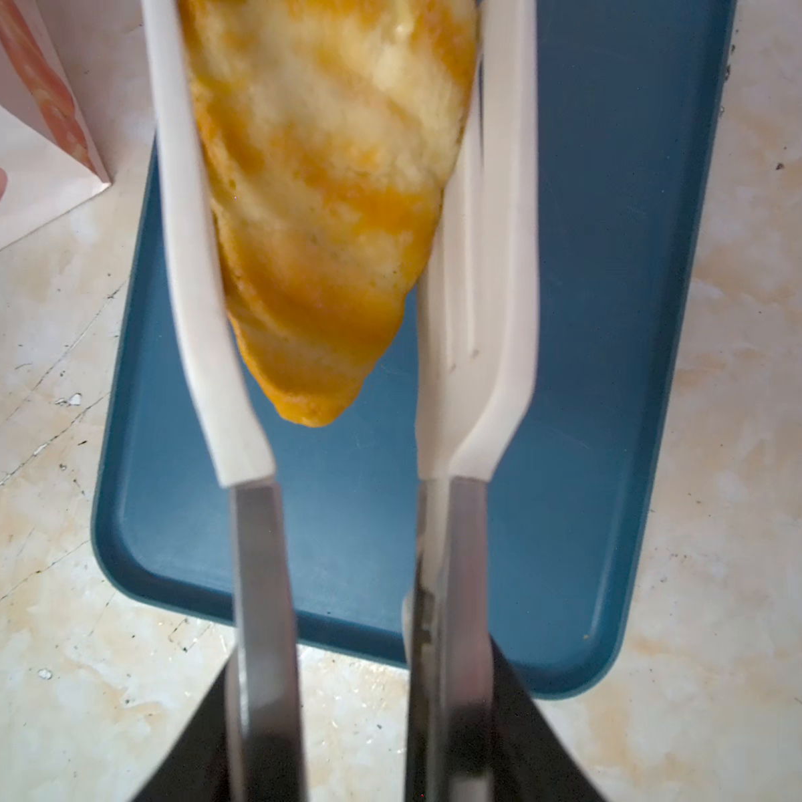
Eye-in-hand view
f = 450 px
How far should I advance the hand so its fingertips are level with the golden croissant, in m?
Estimated 0.029 meters.
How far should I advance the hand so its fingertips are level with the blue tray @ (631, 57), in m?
Estimated 0.203 meters.
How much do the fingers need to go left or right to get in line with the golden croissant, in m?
0.003 meters to the left.
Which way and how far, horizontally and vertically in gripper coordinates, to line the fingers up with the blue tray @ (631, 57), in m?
Move 0.138 meters to the right and 0.125 meters up.
